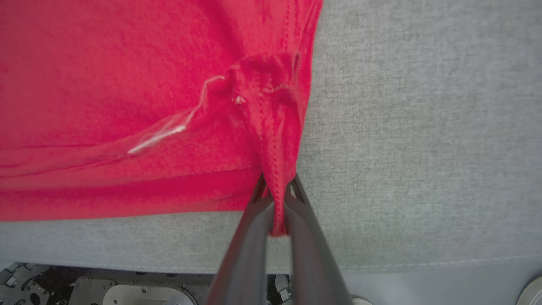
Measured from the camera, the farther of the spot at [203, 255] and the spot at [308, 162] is the spot at [203, 255].
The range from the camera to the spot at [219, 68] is 9.5 cm.
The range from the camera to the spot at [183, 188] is 10.9 cm.
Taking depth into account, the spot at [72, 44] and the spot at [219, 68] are 7.6 cm apart.
